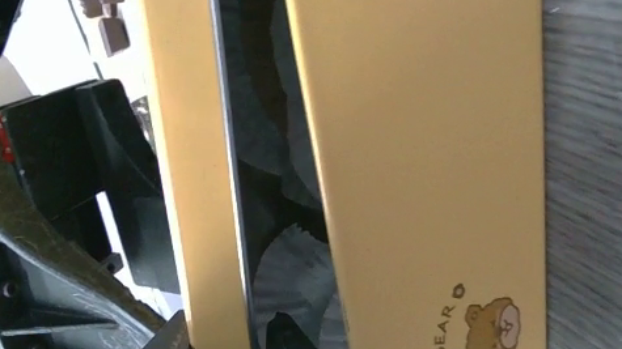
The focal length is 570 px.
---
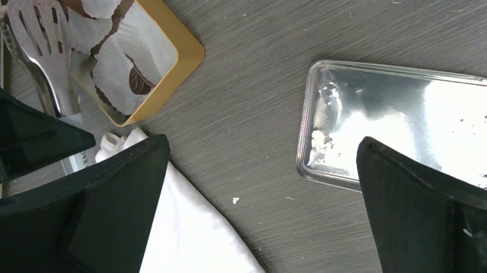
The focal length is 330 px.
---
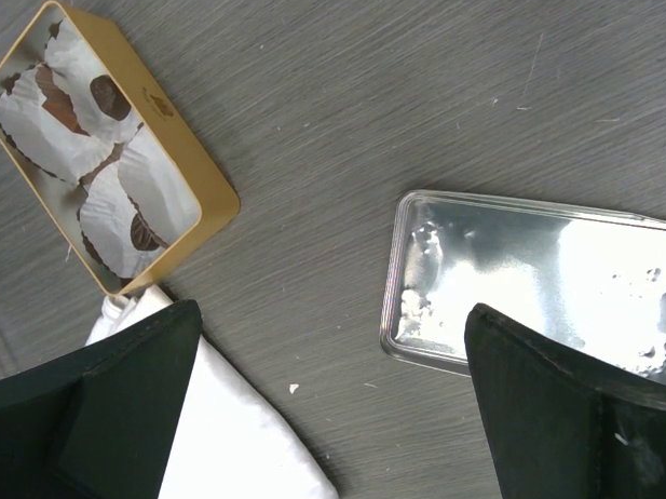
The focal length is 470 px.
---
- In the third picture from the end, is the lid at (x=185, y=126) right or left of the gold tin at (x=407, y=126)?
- left
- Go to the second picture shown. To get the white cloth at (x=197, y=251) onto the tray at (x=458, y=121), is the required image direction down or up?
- up
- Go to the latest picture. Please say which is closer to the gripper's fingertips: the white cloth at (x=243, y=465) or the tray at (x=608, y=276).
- the tray
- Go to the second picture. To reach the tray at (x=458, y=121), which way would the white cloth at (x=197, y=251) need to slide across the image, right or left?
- right
